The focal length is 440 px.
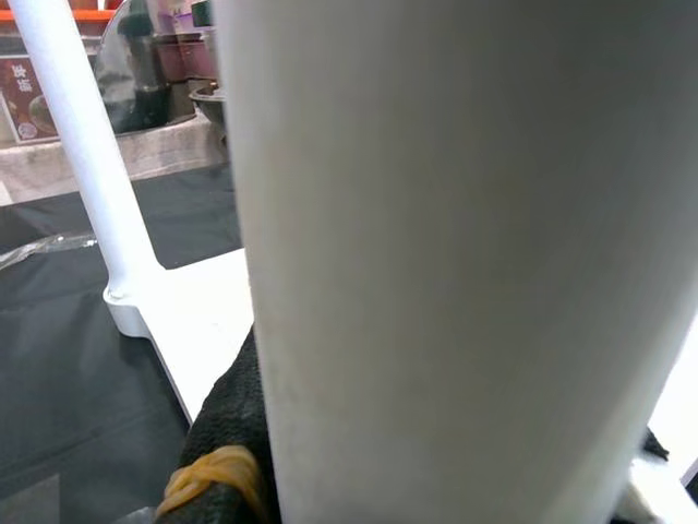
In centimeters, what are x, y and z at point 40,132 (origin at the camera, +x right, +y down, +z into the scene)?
(-80.0, -31.2, 111.0)

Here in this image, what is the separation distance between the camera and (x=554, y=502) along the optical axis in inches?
2.54

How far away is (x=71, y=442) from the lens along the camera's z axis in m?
0.293

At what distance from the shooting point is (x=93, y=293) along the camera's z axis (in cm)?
45.5

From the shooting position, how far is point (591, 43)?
44mm

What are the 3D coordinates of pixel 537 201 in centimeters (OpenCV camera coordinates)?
(2.0, -0.6, 4.8)

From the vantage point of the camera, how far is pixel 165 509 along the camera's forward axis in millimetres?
62

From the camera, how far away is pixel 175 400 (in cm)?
32.3

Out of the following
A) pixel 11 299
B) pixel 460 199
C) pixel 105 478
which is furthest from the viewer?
pixel 11 299

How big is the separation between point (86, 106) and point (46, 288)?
0.257m

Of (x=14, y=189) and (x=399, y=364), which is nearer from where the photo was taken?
(x=399, y=364)

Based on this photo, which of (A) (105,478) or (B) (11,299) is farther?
(B) (11,299)

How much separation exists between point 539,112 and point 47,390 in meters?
0.407

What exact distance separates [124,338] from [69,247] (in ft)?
0.769

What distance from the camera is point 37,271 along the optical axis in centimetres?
49.6

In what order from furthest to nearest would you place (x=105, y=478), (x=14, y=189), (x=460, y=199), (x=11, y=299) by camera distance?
(x=14, y=189) > (x=11, y=299) > (x=105, y=478) > (x=460, y=199)

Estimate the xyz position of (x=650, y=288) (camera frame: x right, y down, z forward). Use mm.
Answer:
(35, 4, 51)

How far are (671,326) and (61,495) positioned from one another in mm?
327

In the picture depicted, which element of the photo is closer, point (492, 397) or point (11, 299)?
point (492, 397)

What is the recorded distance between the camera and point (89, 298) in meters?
0.445

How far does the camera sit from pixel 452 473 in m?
0.061
